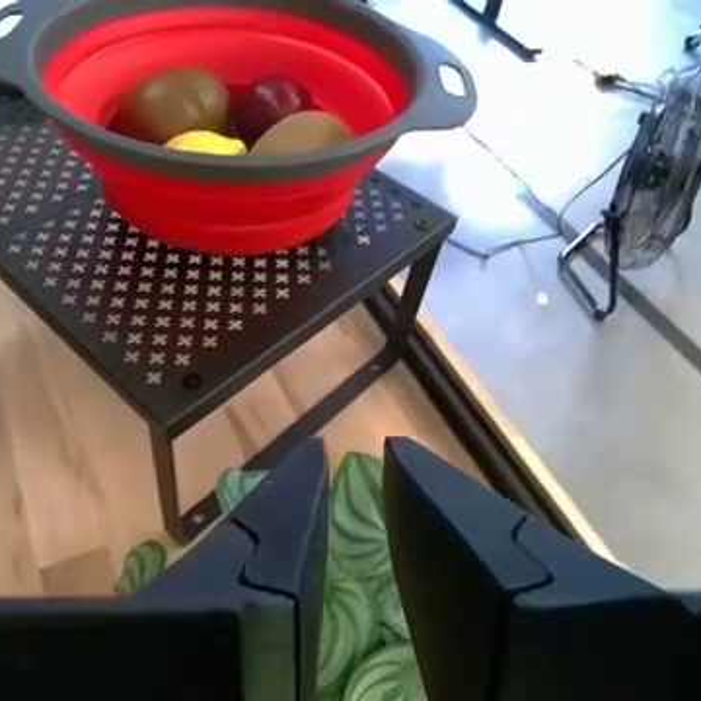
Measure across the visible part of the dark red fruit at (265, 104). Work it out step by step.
Actual span ~ 4.5 cm
Edges: (233, 125), (299, 83)
Span in the image = sqrt((299 - 233)**2 + (125 - 83)**2) = 78 px
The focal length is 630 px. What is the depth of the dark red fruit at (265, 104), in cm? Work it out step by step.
Depth = focal length * actual span / span in the image = 630 * 4.5 / 78 = 36.3 cm
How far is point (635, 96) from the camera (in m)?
2.731
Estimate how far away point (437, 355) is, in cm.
46.3
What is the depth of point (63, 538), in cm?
36.3
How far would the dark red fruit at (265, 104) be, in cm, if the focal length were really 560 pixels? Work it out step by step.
Depth = focal length * actual span / span in the image = 560 * 4.5 / 78 = 32.3 cm
